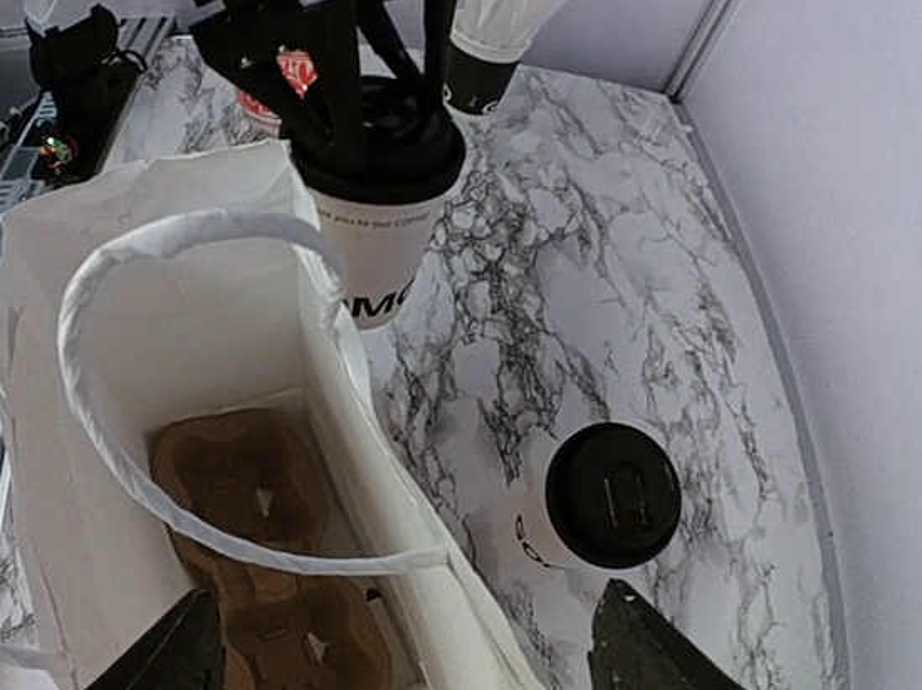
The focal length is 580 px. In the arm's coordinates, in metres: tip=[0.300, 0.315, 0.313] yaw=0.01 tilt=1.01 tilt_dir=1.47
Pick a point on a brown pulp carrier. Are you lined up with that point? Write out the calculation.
Brown pulp carrier: pixel (274, 595)
Going straight down, the gripper lands at: (328, 638)
Error right in the image ~ -0.035 m
Error up in the image ~ 0.024 m
Image right, in the arm's axes = (cos(yaw), sin(yaw)) = (cos(0.01), sin(0.01)) = (1.000, 0.010)
Image up, in the arm's axes = (-sin(yaw), cos(yaw)) = (-0.010, 1.000)
Move = error right * image right + error up * image up = -0.035 * (1.000, 0.010) + 0.024 * (-0.010, 1.000) = (-0.035, 0.024) m
Target = tip + move = (0.300, 0.315) + (-0.035, 0.024) = (0.265, 0.339) m
Distance to move = sqrt((-0.035)**2 + 0.024**2) = 0.042 m
Lined up (within 0.02 m)? 0.042 >= 0.02, so no
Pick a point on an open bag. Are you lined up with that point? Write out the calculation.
Open bag: pixel (81, 234)
Going straight down, the gripper lands at: (328, 638)
Error right in the image ~ -0.111 m
Error up in the image ~ 0.125 m
Image right, in the arm's axes = (cos(yaw), sin(yaw)) = (cos(0.01), sin(0.01)) = (1.000, 0.010)
Image up, in the arm's axes = (-sin(yaw), cos(yaw)) = (-0.010, 1.000)
Move = error right * image right + error up * image up = -0.111 * (1.000, 0.010) + 0.125 * (-0.010, 1.000) = (-0.112, 0.124) m
Target = tip + move = (0.300, 0.315) + (-0.112, 0.124) = (0.188, 0.439) m
Distance to move = sqrt((-0.112)**2 + 0.124**2) = 0.167 m
Lined up (within 0.02 m)? 0.167 >= 0.02, so no
